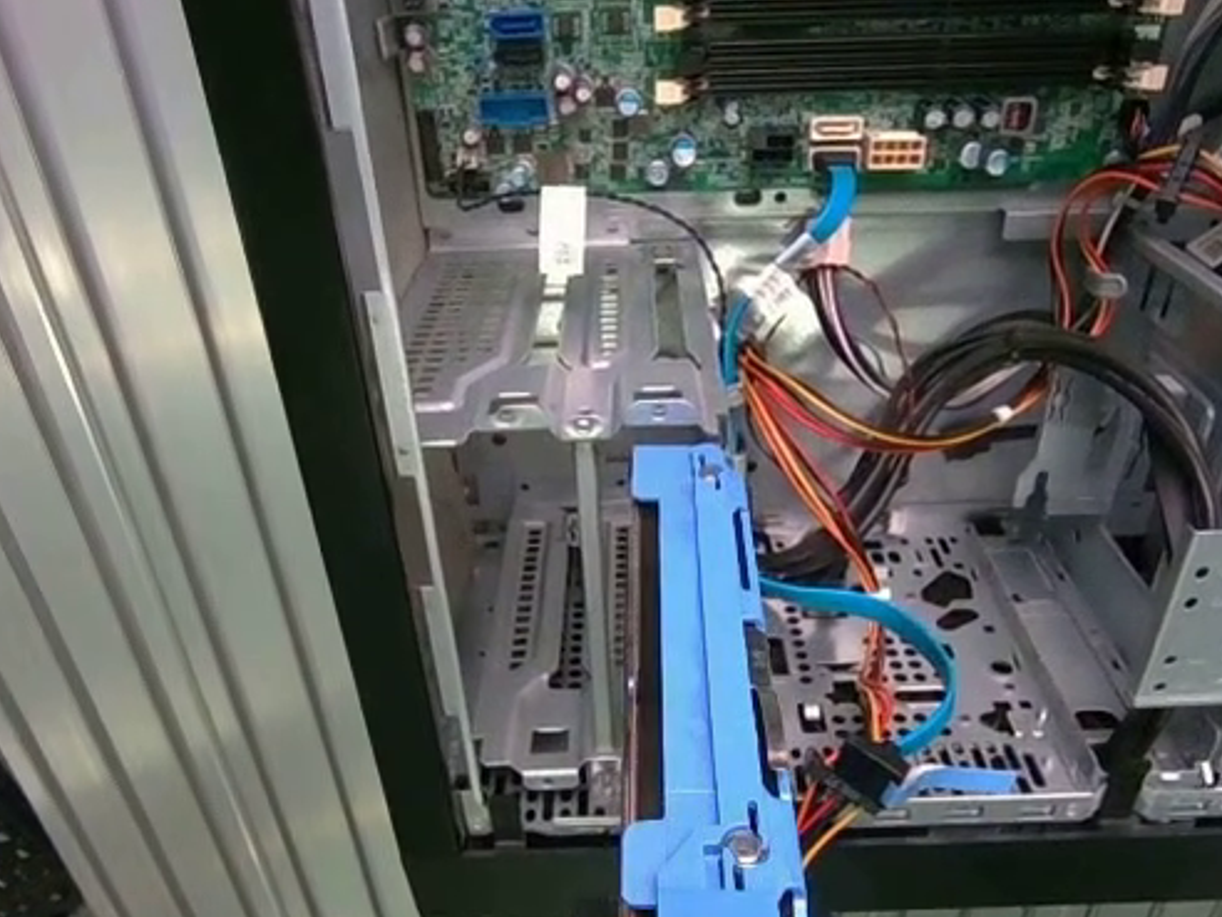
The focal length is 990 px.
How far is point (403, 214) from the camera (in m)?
0.322
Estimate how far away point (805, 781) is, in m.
0.310
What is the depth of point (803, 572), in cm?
36.1
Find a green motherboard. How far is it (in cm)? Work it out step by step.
Position in the image: (614, 73)
Endpoints: (406, 77), (1138, 77)
Apparent size = 1138 - 406 = 732 px
True size: about 23.4 cm
Depth = focal length * true size / apparent size = 990 * 23.4 / 732 = 31.6 cm
